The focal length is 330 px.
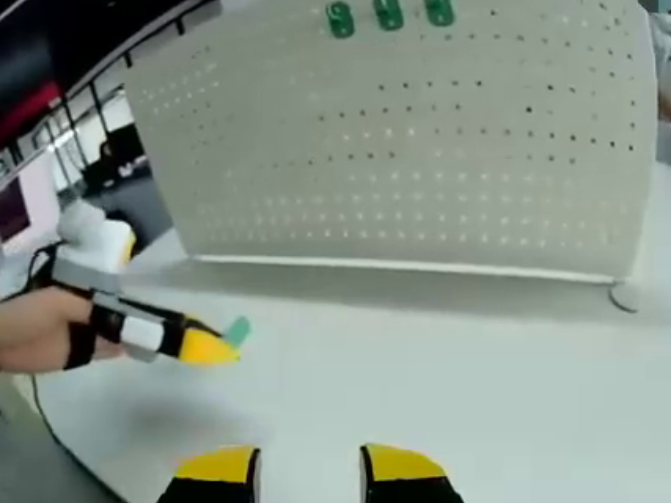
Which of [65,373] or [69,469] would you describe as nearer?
[69,469]

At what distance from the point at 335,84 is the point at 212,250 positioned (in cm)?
35.0

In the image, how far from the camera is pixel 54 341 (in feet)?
0.635

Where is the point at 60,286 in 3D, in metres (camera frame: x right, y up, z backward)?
(-0.228, -0.022, -0.208)

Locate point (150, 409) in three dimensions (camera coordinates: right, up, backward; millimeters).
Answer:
(-198, -166, -287)

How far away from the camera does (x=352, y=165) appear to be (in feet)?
1.262

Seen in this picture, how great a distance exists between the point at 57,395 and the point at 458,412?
0.509 m

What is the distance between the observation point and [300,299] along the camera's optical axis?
0.415 meters

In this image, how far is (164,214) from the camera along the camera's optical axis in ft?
7.377

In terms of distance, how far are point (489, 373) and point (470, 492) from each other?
0.115m

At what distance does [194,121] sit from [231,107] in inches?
2.79

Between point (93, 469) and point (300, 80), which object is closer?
point (93, 469)

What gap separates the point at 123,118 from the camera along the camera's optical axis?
3.987 meters

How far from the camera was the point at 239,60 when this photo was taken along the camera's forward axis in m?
0.350

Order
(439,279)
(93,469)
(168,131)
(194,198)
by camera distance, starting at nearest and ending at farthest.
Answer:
1. (93,469)
2. (439,279)
3. (168,131)
4. (194,198)

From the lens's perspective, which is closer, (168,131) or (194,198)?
(168,131)

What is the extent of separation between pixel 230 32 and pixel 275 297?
351mm

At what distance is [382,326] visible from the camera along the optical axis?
0.348 m

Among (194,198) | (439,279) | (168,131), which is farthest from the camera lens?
(194,198)

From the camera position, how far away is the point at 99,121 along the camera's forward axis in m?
4.097

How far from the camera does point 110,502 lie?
189 mm

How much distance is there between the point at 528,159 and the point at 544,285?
153mm

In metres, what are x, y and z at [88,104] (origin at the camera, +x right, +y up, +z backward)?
(-3.905, 2.583, -3.957)
